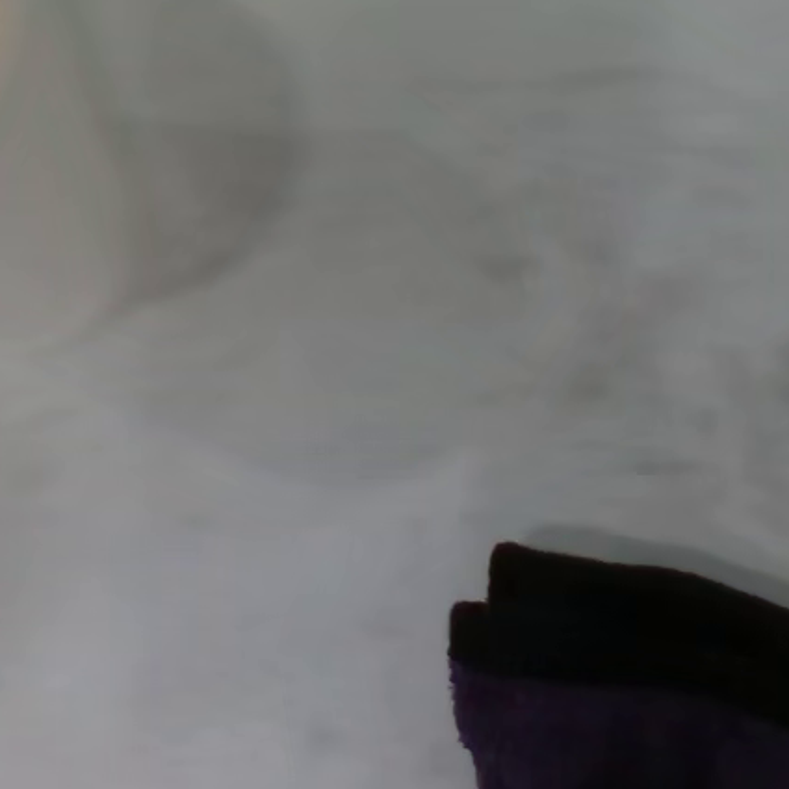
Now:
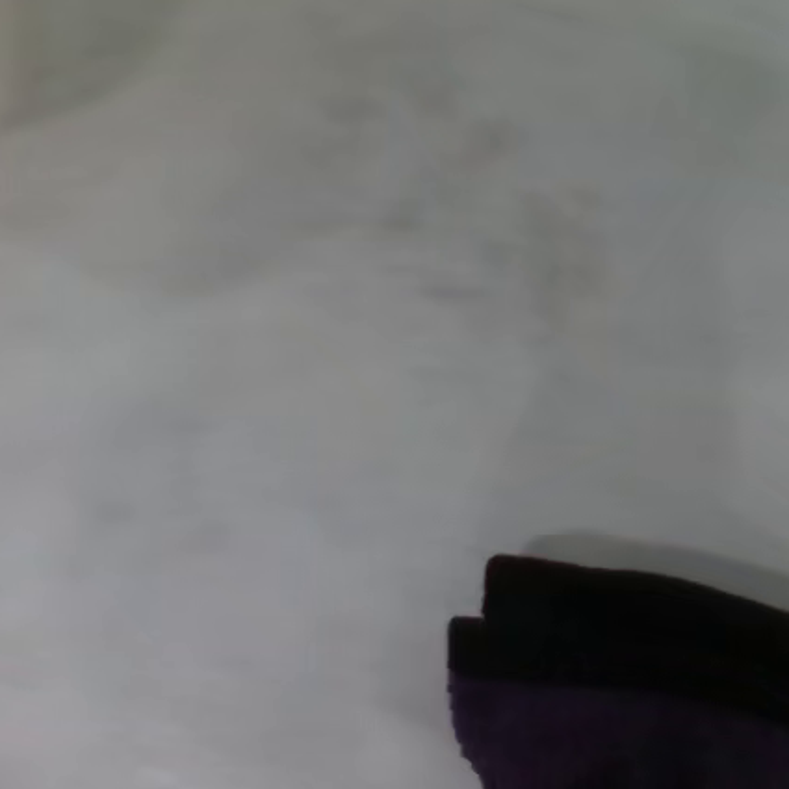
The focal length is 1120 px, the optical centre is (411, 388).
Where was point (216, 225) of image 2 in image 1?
[421, 400]
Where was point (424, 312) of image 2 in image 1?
[661, 488]
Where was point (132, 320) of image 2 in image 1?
[337, 509]
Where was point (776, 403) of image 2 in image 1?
out of view
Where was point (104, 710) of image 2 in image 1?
out of view
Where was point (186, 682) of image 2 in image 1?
out of view
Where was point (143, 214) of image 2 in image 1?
[340, 391]
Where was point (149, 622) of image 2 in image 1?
out of view
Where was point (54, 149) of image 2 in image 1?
[237, 325]
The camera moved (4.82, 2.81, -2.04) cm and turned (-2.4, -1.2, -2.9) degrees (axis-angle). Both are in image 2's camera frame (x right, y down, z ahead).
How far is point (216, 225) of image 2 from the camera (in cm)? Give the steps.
Match in image 1: (421, 400)
Lens distortion: small
With the camera's turn undone = (421, 400) rotated by (2.4, 1.2, 2.9) degrees = (445, 354)
Shift in x = 445 − 216 = 229 px
Pixels from centre = 445 − 411 = 34 px
Depth = (focal length × move right − pixels from centre × move ahead) ÷ shift = (1120 × 4.82 − 34 × (-2.04)) ÷ 229 = (5398.4 − (-69.36)) ÷ 229 = 5467.76 ÷ 229 = 23.9 cm
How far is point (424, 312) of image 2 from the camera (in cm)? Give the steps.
Match in image 1: (661, 488)
Lens distortion: small
With the camera's turn undone = (661, 488) rotated by (2.4, 1.2, 2.9) degrees = (681, 454)
Shift in x = 681 − 424 = 257 px
Pixels from centre = 681 − 411 = 270 px
Depth = (focal length × move right − pixels from centre × move ahead) ÷ shift = (1120 × 4.82 − 270 × (-2.04)) ÷ 257 = (5398.4 − (-550.8)) ÷ 257 = 5949.2 ÷ 257 = 23.1 cm
